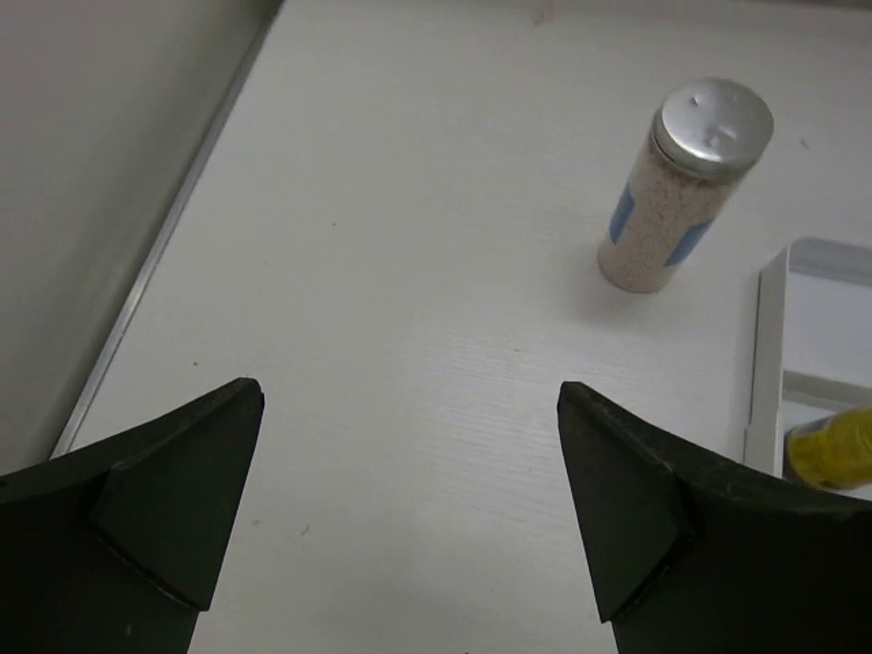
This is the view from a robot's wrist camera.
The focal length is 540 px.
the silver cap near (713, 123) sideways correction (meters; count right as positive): +0.154
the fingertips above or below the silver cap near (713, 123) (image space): below
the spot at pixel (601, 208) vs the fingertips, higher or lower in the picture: higher
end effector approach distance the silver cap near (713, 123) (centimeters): 18.0
